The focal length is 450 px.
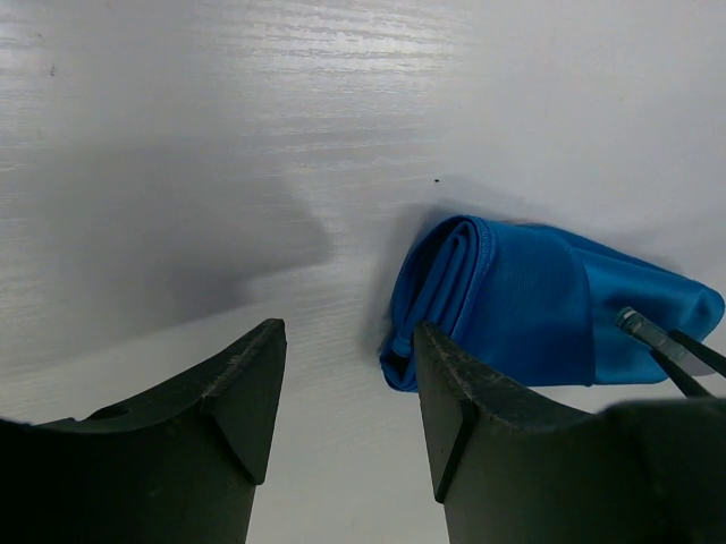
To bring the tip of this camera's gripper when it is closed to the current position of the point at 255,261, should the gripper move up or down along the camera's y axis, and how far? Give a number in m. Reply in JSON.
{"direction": "up", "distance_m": 0.022}

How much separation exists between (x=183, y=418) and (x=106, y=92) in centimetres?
9.0

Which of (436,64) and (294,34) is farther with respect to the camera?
(436,64)

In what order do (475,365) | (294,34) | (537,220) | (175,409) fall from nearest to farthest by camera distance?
(175,409) < (475,365) < (294,34) < (537,220)

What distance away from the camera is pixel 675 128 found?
23.2cm

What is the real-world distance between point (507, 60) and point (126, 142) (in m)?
0.134

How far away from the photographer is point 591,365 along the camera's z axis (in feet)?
0.814

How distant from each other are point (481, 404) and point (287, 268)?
100 millimetres

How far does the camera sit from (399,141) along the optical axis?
0.520 feet

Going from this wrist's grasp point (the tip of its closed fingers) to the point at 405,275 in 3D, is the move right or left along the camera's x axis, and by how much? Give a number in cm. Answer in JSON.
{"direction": "right", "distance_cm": 2.2}

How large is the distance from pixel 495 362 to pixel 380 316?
0.055 m

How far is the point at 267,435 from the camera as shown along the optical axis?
0.389 feet

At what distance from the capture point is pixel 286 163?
0.143 metres

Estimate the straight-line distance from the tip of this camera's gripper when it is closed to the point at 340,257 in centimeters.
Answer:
3.1

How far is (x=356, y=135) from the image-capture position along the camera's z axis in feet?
0.491

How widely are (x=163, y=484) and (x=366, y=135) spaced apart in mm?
123

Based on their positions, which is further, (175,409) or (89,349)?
(89,349)

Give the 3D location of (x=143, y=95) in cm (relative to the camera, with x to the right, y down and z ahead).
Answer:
(-5.9, -4.8, 11.6)

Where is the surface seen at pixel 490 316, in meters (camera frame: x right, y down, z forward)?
(0.051, 0.016, 0.182)

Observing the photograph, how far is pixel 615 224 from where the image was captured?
246 millimetres

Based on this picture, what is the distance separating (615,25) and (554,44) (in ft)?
0.112

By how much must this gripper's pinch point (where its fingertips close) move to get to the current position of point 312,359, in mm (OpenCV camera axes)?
(-16, 18, 35)

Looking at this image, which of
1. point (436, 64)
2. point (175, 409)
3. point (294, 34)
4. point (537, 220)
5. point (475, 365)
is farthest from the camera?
point (537, 220)

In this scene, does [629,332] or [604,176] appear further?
[629,332]

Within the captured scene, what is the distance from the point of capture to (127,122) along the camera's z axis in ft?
0.385

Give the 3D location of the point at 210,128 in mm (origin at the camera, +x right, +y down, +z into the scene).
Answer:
(-45, -43, 127)

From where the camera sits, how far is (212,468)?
0.078 meters
